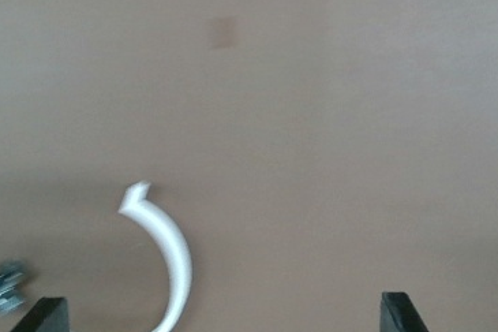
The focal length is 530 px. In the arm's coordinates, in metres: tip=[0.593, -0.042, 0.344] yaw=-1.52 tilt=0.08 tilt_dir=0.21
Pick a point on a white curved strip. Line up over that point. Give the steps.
White curved strip: at (180, 275)
Where the gripper would land: (255, 166)
Offset right in the image ≈ -0.074 m
Offset up in the image ≈ -0.101 m
Image right, in the arm's axes = (cos(yaw), sin(yaw)) = (cos(-1.52), sin(-1.52)) = (0.051, -0.999)
Image up, in the arm's axes = (-sin(yaw), cos(yaw)) = (0.999, 0.051)
Move = offset right · image right + offset up · image up = -0.074 · (0.051, -0.999) + (-0.101) · (0.999, 0.051) = (-0.105, 0.069) m
Target = tip + move = (0.593, -0.042) + (-0.105, 0.069) = (0.488, 0.027) m
Distance to move = √((-0.105)² + 0.069²) = 0.126 m
Lined up before moving (within 0.02 m)? 0.126 ≥ 0.02, so no
